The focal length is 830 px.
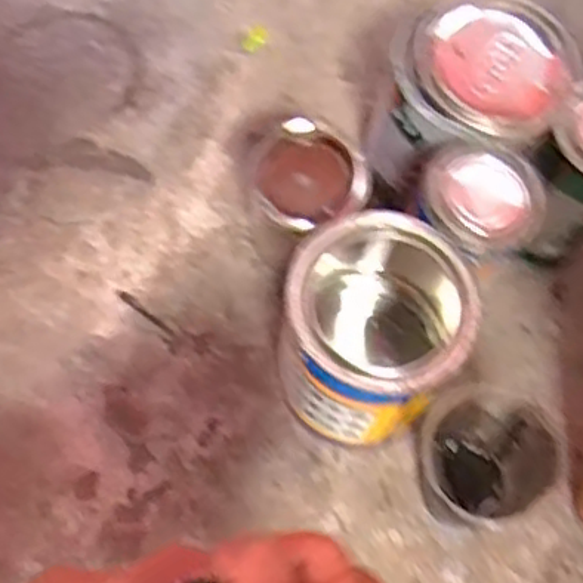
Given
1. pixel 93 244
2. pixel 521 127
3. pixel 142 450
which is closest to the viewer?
pixel 521 127

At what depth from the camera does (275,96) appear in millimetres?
648

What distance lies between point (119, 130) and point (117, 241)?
0.091 metres

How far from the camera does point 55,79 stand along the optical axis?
0.642 m

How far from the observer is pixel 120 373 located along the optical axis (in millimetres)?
573

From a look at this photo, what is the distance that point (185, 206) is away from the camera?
2.058 ft

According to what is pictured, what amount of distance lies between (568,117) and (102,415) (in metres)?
0.354

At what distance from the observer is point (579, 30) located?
65.5 centimetres

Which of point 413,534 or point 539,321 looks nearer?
point 413,534

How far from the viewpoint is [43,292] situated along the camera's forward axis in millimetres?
587

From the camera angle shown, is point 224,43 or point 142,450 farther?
point 224,43

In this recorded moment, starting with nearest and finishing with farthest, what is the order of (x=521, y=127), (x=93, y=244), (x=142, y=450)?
(x=521, y=127) → (x=142, y=450) → (x=93, y=244)

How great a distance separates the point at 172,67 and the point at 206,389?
262 millimetres

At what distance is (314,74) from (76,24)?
0.635 feet

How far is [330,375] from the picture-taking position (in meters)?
0.450

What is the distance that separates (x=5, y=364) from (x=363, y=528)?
0.262 m

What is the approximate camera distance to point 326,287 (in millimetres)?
552

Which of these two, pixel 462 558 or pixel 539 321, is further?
pixel 539 321

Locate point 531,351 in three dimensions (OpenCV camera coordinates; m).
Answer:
(0.171, 0.043, 0.591)

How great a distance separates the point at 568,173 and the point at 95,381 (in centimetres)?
33.8

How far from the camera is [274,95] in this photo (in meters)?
0.649

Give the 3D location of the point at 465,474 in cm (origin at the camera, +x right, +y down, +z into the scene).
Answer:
(11.0, 11.6, 52.9)

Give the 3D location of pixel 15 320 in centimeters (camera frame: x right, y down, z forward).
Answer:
(-19.1, 2.0, 57.8)
